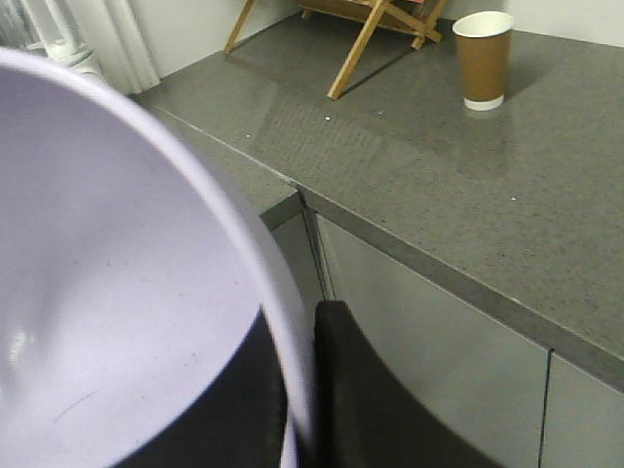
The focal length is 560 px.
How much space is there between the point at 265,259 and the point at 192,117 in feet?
3.422

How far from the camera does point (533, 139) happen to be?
80.3 centimetres

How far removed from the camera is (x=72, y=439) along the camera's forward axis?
0.520ft

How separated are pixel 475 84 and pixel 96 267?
31.72 inches

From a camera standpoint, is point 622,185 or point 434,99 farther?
point 434,99

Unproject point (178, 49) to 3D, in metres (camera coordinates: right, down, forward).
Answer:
(-0.314, -0.438, 1.289)

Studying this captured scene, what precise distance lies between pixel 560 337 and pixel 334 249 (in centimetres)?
38.6

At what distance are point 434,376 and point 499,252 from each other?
0.279 meters

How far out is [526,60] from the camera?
0.993 m

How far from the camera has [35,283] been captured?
0.162 metres

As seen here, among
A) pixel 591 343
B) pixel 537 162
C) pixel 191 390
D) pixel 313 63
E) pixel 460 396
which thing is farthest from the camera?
pixel 313 63

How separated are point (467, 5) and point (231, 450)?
4.116 ft

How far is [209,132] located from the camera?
1.031 m

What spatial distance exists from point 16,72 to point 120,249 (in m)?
0.059

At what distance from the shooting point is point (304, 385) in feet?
0.299

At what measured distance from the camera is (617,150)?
0.745m

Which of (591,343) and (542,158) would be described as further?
(542,158)

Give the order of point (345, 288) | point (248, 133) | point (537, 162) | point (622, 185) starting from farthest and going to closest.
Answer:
point (248, 133) → point (345, 288) → point (537, 162) → point (622, 185)

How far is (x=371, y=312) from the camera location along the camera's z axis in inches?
35.28

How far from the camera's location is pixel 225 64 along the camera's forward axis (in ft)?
4.191

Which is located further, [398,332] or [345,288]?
[345,288]

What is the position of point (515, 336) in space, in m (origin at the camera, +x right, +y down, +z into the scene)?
(0.228, 0.115, 0.638)

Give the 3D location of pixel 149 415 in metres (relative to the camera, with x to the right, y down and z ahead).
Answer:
(-0.046, 0.051, 0.159)
